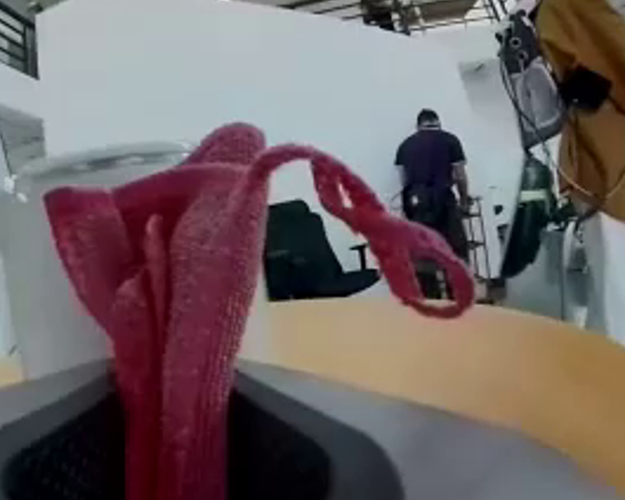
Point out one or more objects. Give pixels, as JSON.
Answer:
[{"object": "cloth", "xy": [170, 364]}, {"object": "kettle", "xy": [17, 270]}]

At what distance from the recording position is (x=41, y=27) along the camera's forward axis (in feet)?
9.124

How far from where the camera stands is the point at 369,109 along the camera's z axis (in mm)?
3326

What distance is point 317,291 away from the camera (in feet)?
8.336

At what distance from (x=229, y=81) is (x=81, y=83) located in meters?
1.657

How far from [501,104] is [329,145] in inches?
181.74

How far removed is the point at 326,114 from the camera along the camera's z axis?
3283 mm

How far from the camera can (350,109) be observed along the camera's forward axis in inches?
130.10

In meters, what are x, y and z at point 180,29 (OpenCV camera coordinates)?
(-1.208, -2.230, 3.007)

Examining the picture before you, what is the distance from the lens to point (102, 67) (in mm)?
2953

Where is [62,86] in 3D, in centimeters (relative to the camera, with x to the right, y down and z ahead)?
(-260.6, -174.9, 292.0)

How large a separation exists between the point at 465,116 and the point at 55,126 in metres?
4.237

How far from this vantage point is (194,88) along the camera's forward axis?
10.193ft

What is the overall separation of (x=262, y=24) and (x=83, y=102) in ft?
6.807

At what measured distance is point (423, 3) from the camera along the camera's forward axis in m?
5.122
